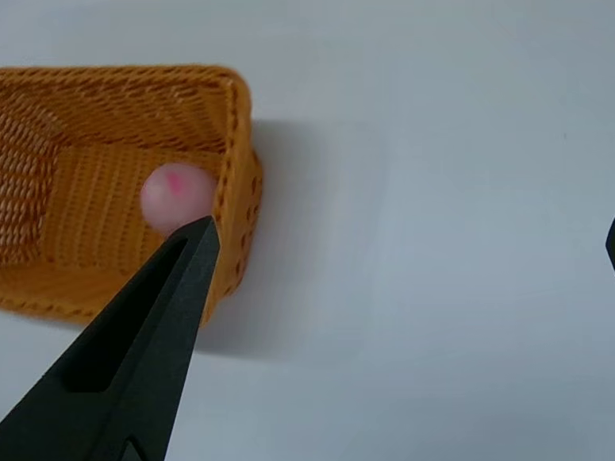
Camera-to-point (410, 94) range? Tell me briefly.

Estimated at 16.1 inches.

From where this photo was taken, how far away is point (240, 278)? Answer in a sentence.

Point (240, 278) sits about 17.0 inches away.

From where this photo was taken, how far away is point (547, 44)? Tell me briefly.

14.7 inches from the camera.

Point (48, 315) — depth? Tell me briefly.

15.5 inches from the camera.

